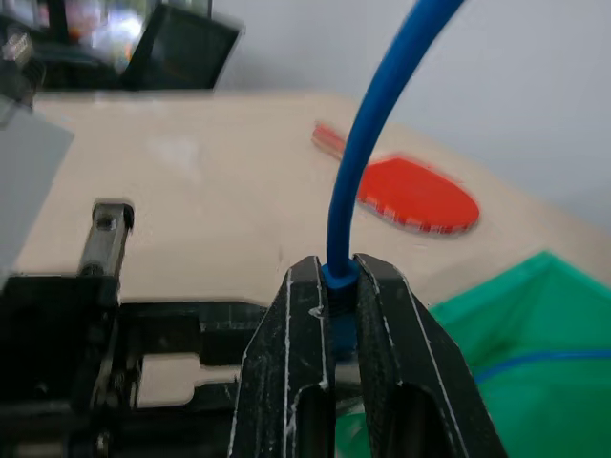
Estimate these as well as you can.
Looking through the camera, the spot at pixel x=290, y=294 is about 2.9 inches away.
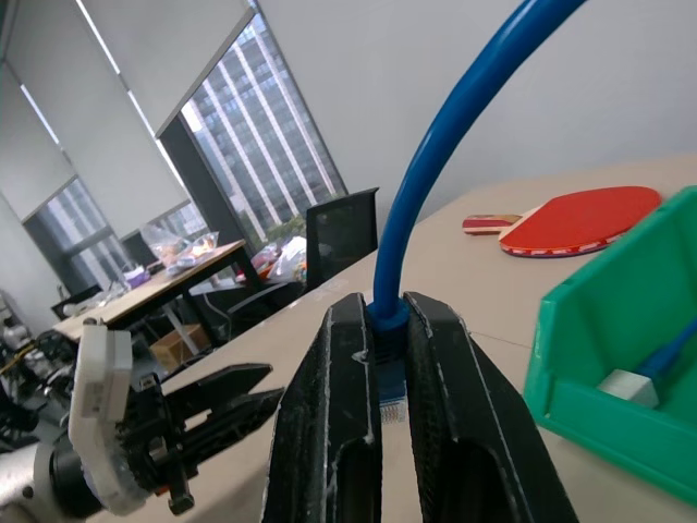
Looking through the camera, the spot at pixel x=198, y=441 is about 10.1 inches away.
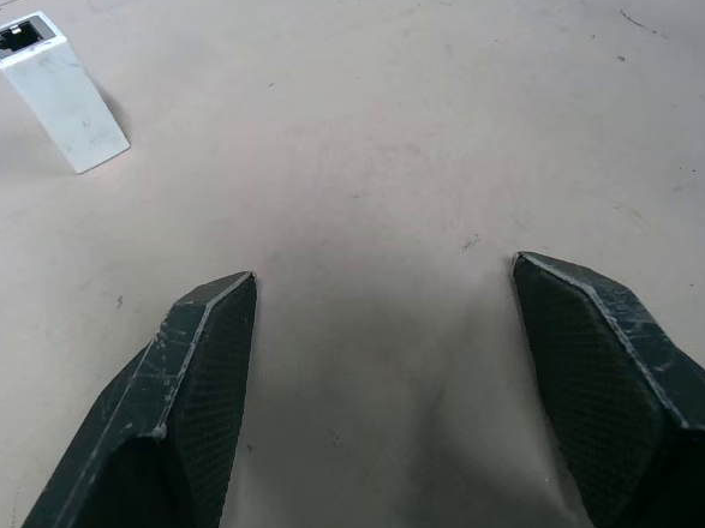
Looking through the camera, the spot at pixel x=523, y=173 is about 4.7 inches away.
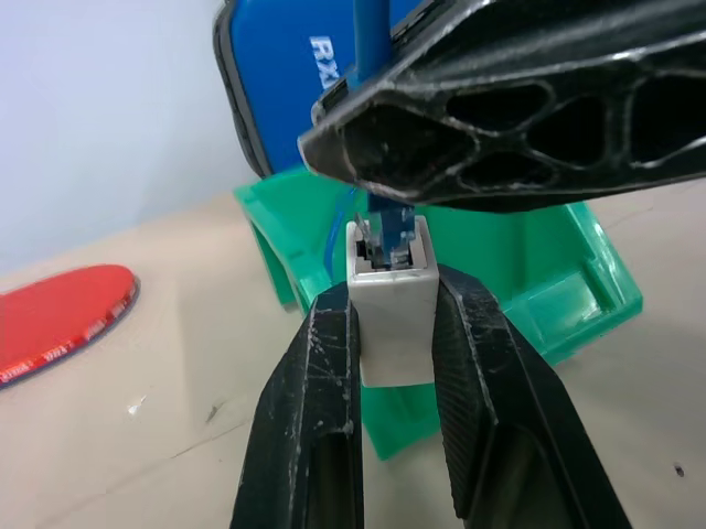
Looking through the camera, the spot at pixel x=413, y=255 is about 3.4 inches away.
